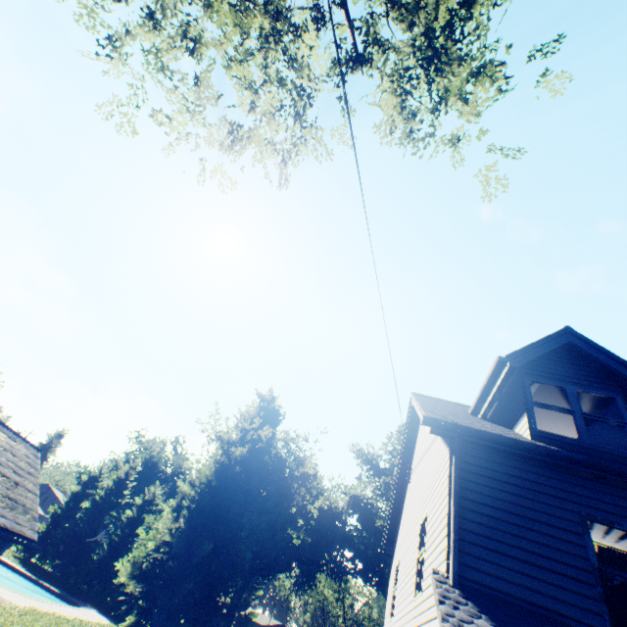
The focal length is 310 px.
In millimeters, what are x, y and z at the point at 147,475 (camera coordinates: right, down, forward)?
(-32427, 31662, 61219)

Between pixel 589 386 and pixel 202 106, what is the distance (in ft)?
53.6

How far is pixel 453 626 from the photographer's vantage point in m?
3.88

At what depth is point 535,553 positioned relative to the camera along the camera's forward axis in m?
4.98

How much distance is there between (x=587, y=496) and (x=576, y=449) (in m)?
1.06

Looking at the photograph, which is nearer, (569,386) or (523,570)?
(523,570)

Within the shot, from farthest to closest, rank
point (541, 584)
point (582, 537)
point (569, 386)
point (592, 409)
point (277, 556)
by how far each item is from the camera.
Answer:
point (277, 556)
point (592, 409)
point (569, 386)
point (582, 537)
point (541, 584)

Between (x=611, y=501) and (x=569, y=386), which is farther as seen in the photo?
(x=569, y=386)

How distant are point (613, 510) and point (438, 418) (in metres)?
3.05

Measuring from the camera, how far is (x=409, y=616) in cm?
702

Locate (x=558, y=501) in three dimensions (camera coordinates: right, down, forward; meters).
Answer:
(4.30, 3.29, 5.50)

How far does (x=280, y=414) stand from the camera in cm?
3872

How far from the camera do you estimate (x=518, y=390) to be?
24.8 ft

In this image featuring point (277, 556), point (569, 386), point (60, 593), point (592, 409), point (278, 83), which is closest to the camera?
point (569, 386)

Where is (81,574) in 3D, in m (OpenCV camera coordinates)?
(-28.32, 31.91, 38.31)

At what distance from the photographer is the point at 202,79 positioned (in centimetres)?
891

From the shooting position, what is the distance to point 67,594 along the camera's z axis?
29.9 m

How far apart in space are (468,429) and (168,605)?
3259 cm

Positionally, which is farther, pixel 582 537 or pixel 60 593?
pixel 60 593

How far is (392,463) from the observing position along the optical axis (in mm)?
49000

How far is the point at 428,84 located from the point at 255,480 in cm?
3116

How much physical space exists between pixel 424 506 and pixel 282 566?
182 feet

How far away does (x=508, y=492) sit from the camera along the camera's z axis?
18.5 ft
